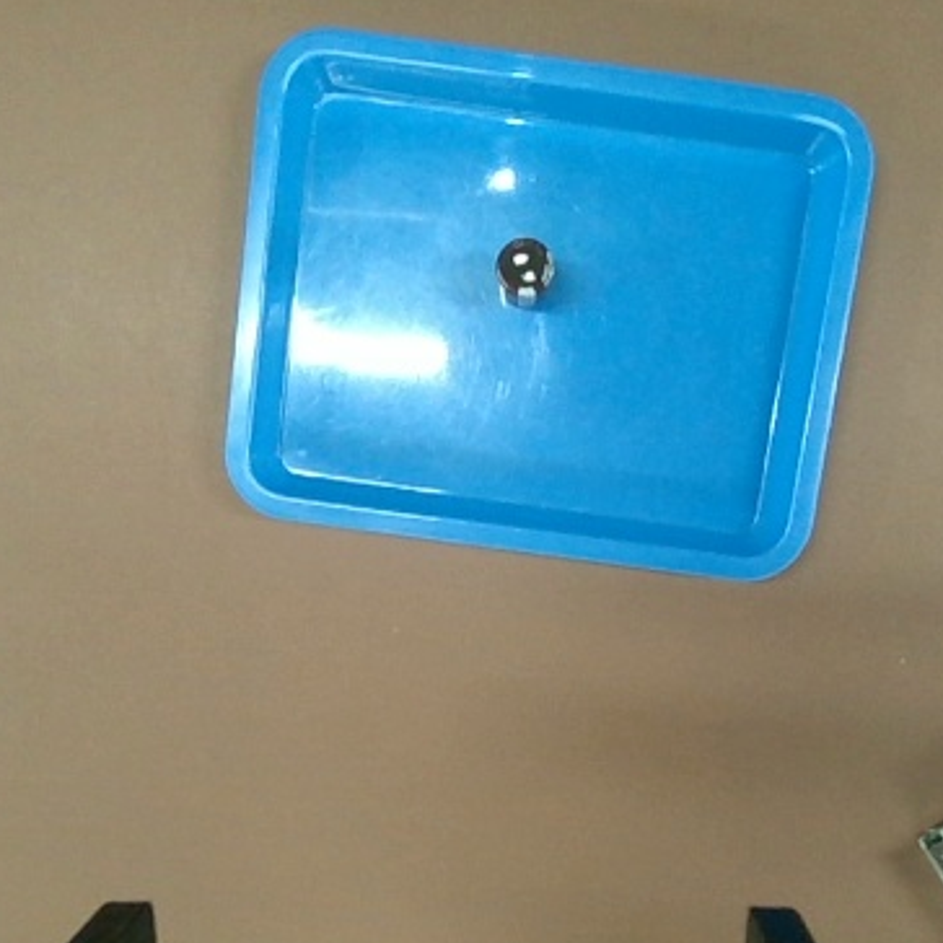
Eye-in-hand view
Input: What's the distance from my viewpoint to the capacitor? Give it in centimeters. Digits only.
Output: 52.4
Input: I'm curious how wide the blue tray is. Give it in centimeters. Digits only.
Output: 33.5
